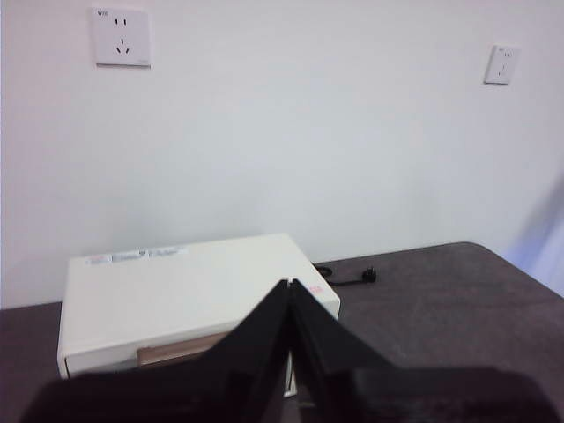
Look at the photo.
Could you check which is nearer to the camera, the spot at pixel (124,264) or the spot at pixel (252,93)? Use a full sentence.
Of the spot at pixel (124,264) and the spot at pixel (252,93), nearest the camera position is the spot at pixel (124,264).
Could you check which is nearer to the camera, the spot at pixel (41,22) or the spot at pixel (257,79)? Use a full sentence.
Of the spot at pixel (41,22) and the spot at pixel (257,79), nearest the camera position is the spot at pixel (41,22).
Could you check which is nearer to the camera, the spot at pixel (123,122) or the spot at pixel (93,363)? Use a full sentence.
Of the spot at pixel (123,122) and the spot at pixel (93,363), nearest the camera position is the spot at pixel (93,363).
